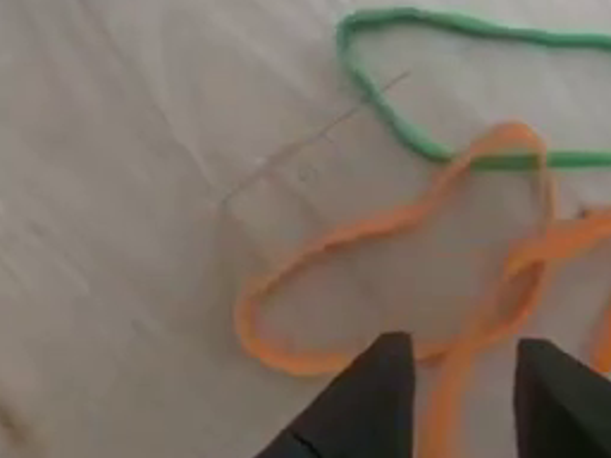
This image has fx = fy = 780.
**Question:** Give the 3D distance separating the spot at pixel (x=244, y=294) and the spot at pixel (x=44, y=230).
Options: 10 cm | 4 cm
**Answer:** 4 cm

**Question:** What is the depth value of the spot at pixel (x=409, y=72)?
Options: 29 cm | 15 cm
**Answer:** 15 cm

**Question:** For this image, determine the depth of the spot at pixel (x=44, y=230).
Options: 25 cm | 54 cm | 37 cm | 17 cm
**Answer:** 17 cm

**Question:** Which of these is closer to the viewer: the spot at pixel (x=418, y=447) or the spot at pixel (x=278, y=452)?
Options: the spot at pixel (x=278, y=452) | the spot at pixel (x=418, y=447)
**Answer:** the spot at pixel (x=278, y=452)

**Question:** Give me the depth of the spot at pixel (x=177, y=330).
Options: 11 cm | 8 cm | 24 cm | 17 cm
**Answer:** 17 cm

